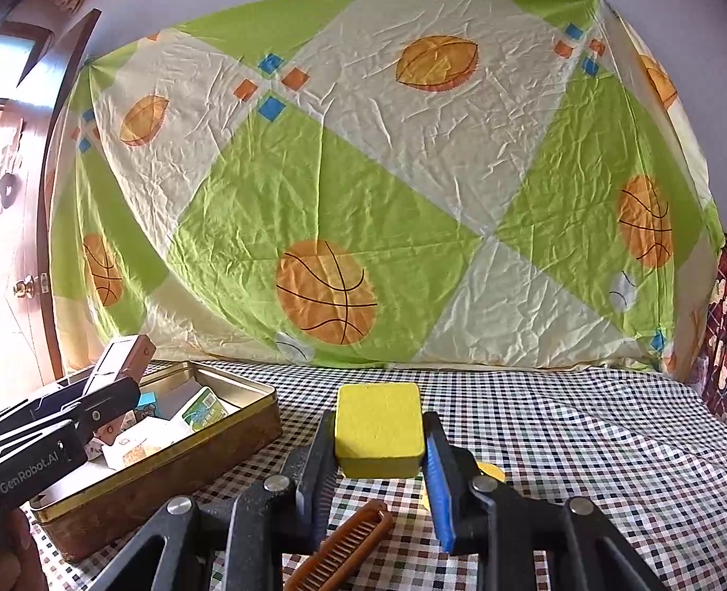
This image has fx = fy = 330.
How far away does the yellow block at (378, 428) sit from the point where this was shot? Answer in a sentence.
The camera is 100 mm from the yellow block at (378, 428).

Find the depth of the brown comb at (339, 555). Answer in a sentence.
Its depth is about 154 mm.

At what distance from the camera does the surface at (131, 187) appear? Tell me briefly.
Estimated at 500 mm.

